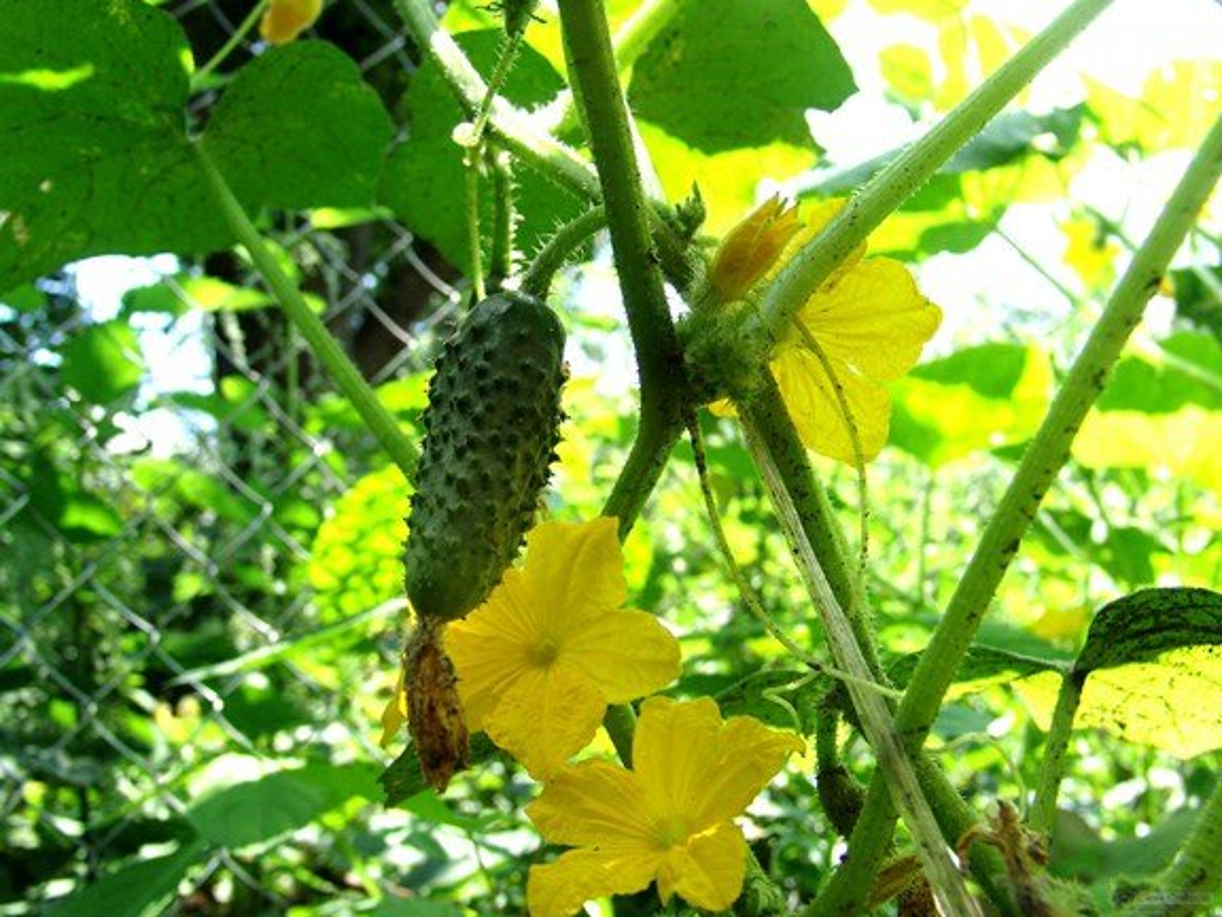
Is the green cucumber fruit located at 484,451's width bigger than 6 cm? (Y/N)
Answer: N
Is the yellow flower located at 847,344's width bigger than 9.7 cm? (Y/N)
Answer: N
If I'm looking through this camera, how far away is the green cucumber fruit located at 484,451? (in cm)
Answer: About 44.2 cm
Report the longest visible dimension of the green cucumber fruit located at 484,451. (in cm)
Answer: About 7.0 cm
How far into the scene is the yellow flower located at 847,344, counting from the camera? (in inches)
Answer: About 19.4 in
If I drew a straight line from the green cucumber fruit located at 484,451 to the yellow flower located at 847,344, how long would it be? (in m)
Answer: About 0.098 m
